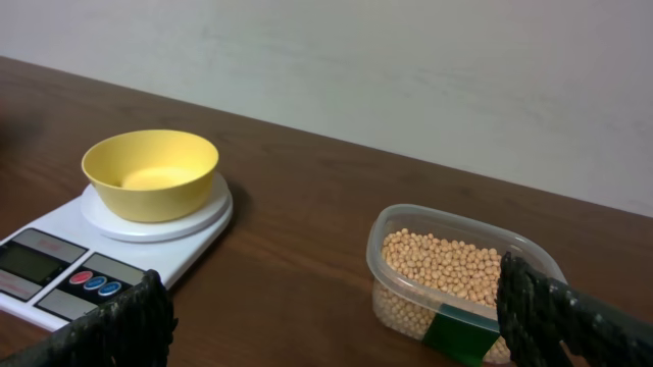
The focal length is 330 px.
Q: So how far away from us is the spot at pixel (x=193, y=19) in this picture? Use m.
A: around 0.608 m
Q: Am I right that the spot at pixel (x=495, y=241) is closer to the camera than the spot at pixel (x=463, y=61), or not? (yes/no)
A: yes
Q: What's the camera depth reading for the spot at pixel (x=39, y=327)? Use m.
A: around 0.245 m
Q: The spot at pixel (x=300, y=168) and the spot at pixel (x=39, y=327): distance? Use m.
A: around 0.349 m
